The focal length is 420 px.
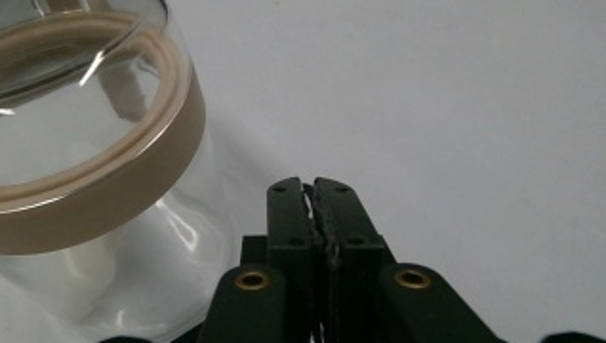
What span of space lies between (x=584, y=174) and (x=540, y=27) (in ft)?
0.411

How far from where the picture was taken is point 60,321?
0.156 meters

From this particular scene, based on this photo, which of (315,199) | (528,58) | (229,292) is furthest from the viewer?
(528,58)

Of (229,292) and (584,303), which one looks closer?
(229,292)

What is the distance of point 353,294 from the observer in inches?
2.90

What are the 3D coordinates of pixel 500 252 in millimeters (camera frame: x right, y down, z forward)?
(82, 34, 179)

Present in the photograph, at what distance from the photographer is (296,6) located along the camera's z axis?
0.991ft

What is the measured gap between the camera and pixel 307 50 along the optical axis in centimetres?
26.9

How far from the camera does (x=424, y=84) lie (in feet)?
0.812

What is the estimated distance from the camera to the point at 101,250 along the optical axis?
0.174m

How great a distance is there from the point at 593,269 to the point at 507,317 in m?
0.045

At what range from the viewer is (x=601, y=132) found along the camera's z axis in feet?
0.735

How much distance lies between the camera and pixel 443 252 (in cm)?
17.9

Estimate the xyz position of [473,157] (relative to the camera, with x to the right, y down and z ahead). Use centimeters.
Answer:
(8.4, -0.7, 21.3)

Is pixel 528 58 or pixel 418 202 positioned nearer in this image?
pixel 418 202

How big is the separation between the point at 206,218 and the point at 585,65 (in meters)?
0.239

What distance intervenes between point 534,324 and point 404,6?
0.737 ft

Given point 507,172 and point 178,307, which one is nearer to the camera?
point 178,307

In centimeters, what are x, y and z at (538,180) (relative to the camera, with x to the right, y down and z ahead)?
(11.1, 0.4, 20.4)

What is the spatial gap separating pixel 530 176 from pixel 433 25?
13.0 cm

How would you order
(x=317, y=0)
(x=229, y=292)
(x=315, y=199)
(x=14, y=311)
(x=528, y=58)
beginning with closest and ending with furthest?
(x=229, y=292)
(x=315, y=199)
(x=14, y=311)
(x=528, y=58)
(x=317, y=0)

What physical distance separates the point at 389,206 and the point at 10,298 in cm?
16.8

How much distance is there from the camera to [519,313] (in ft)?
0.533
